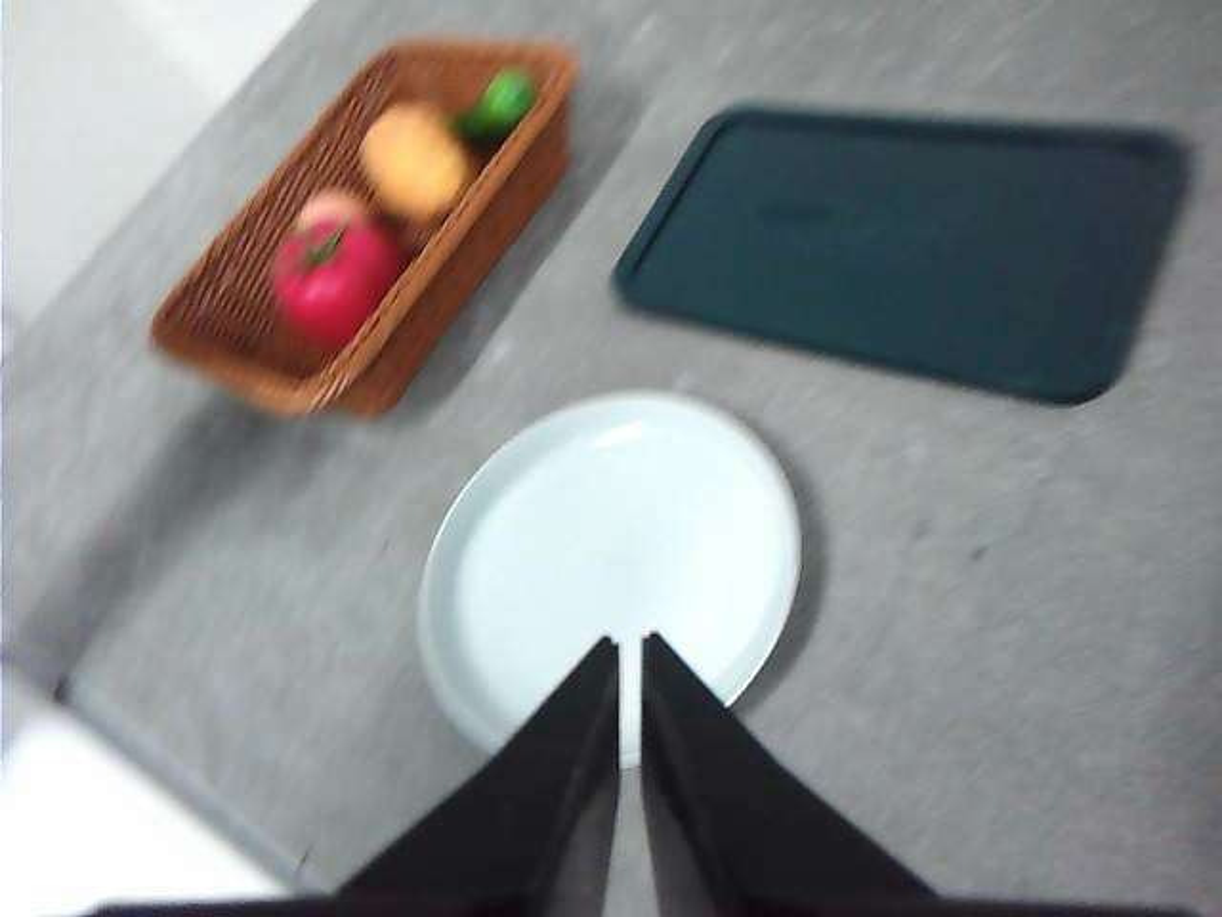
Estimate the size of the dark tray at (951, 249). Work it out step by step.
True span ~ 26.6 cm
Edge pixels: (675, 171), (1152, 278)
Apparent span = sqrt((1152 - 675)**2 + (278 - 171)**2) = 489 px
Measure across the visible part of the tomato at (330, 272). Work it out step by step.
True span ~ 8.1 cm
Edge pixels: (290, 324), (371, 222)
Apparent span = sqrt((371 - 290)**2 + (324 - 222)**2) = 130 px
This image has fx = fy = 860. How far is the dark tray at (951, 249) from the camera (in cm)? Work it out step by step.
Depth = focal length * true span / apparent span = 860 * 26.6 / 489 = 46.8 cm
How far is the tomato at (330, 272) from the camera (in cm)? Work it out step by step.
Depth = focal length * true span / apparent span = 860 * 8.1 / 130 = 53.6 cm
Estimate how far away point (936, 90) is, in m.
0.49
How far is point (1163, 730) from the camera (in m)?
0.30
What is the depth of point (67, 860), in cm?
44.3
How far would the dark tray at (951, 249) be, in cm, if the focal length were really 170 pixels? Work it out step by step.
Depth = focal length * true span / apparent span = 170 * 26.6 / 489 = 9.2 cm
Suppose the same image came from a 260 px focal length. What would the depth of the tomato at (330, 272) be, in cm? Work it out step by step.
Depth = focal length * true span / apparent span = 260 * 8.1 / 130 = 16.2 cm
